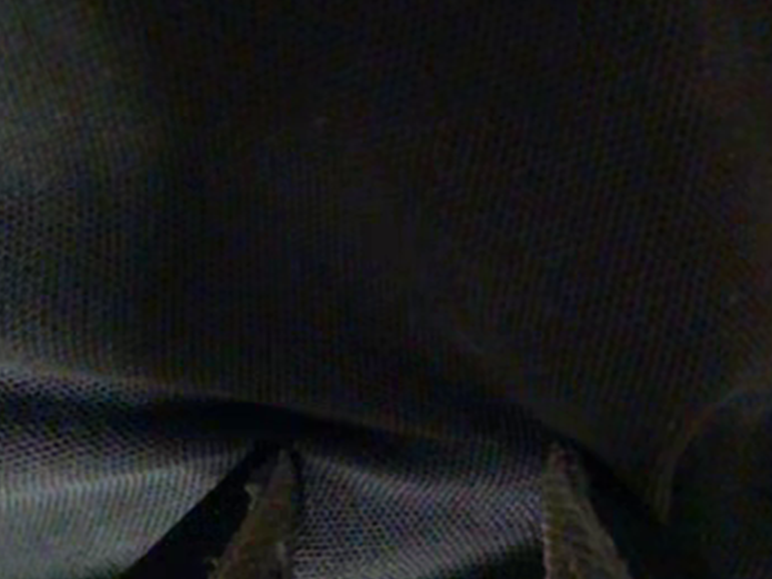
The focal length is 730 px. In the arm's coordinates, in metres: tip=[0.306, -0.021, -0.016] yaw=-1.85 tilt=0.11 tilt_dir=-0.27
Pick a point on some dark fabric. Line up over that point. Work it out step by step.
Dark fabric: at (426, 150)
Spot straight below the gripper: (426, 473)
Offset right in the picture ≈ -0.001 m
Offset up in the picture ≈ 0.043 m
Picture right, in the arm's axes = (cos(yaw), sin(yaw)) = (cos(-1.85), sin(-1.85)) = (-0.276, -0.961)
Picture up, in the arm's axes = (-sin(yaw), cos(yaw)) = (0.961, -0.276)
Move = offset right × picture right + offset up × picture up = -0.001 × (-0.276, -0.961) + 0.043 × (0.961, -0.276) = (0.042, -0.011) m
Target = tip + move = (0.306, -0.021) + (0.042, -0.011) = (0.348, -0.032) m
Length of the move = √(0.042² + (-0.011)²) = 0.043 m
Lined up before the move (within 0.02 m)? 0.043 ≥ 0.02, so no
